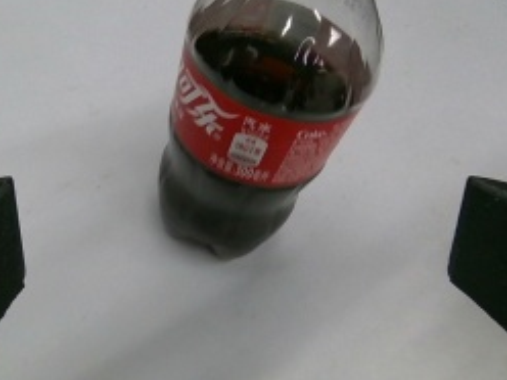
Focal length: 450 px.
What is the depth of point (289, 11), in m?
0.12
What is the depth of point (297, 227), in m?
0.22
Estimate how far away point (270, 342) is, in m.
0.19
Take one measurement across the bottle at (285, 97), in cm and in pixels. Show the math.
Actual size ≈ 5.5 cm
Opposite edges: (179, 75), (357, 112)
Size in the image = √((357 - 179)² + (112 - 75)²) = 182 px
